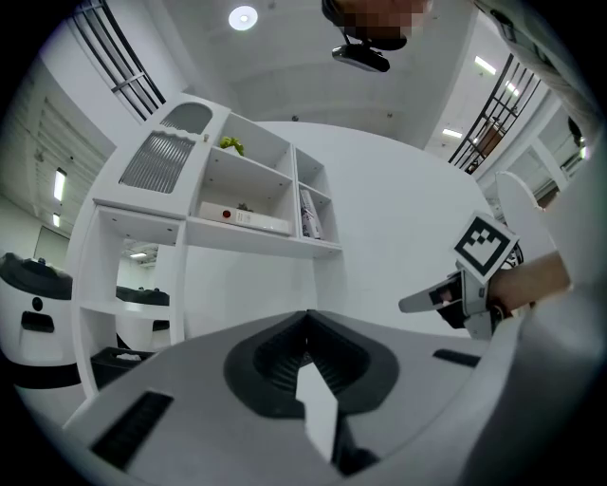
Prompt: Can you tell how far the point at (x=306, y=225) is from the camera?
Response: roughly 0.63 m

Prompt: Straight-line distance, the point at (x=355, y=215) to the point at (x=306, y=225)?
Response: roughly 0.54 m

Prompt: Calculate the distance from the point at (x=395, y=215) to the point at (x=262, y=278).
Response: roughly 1.09 m

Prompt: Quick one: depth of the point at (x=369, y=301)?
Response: roughly 0.81 m

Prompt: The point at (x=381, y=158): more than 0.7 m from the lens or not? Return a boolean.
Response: true

